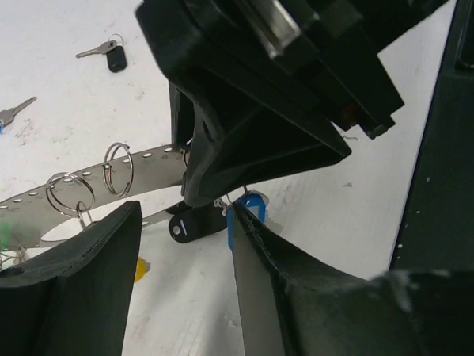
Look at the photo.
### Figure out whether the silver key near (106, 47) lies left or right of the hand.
left

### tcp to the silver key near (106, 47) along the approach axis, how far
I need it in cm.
29.2 cm

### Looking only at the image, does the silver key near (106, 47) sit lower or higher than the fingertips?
higher

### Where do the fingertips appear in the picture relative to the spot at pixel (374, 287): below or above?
above

